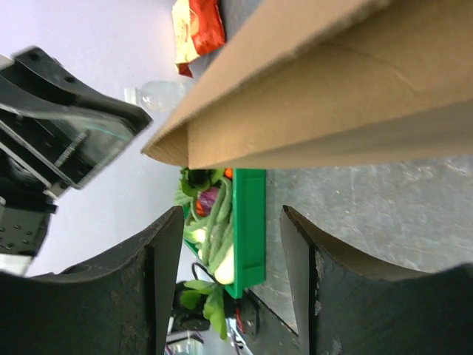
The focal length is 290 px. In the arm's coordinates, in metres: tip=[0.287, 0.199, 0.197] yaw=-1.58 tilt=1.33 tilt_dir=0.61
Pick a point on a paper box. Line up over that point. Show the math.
Paper box: at (322, 81)
Spot straight below the gripper: (452, 202)
Offset right in the image ~ 0.065 m (as if seen from straight overhead; perspective puts the point's pixel left of the landing spot)
Offset up in the image ~ 0.048 m
Image right, in the arm's axes = (cos(yaw), sin(yaw)) = (cos(-1.58), sin(-1.58)) = (-0.009, -1.000)
Image up, in the arm's axes = (-sin(yaw), cos(yaw)) = (1.000, -0.009)
Move = offset right * image right + offset up * image up = 0.065 * (-0.009, -1.000) + 0.048 * (1.000, -0.009) = (0.047, -0.065) m
Target = tip + move = (0.287, 0.199) + (0.047, -0.065) = (0.334, 0.134) m
Distance to move = sqrt(0.047**2 + (-0.065)**2) = 0.080 m
Already lined up (within 0.02 m)? 0.080 >= 0.02, so no
